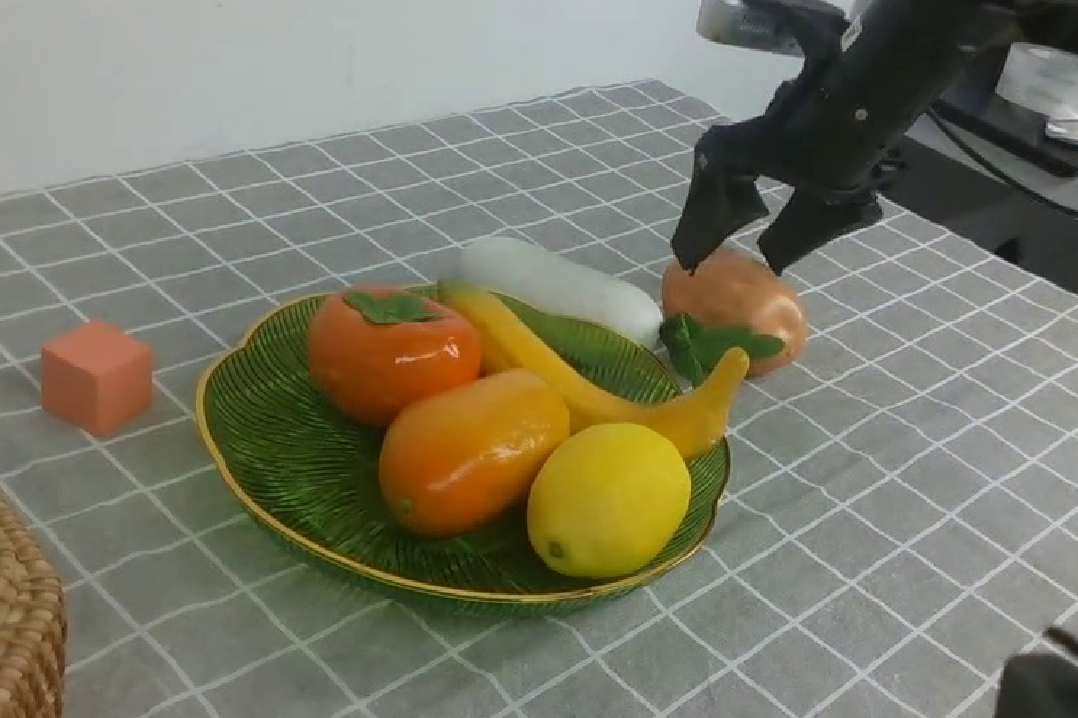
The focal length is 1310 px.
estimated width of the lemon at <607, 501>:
0.081 m
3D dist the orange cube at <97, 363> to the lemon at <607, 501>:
0.256 m
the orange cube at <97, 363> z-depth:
0.629 m
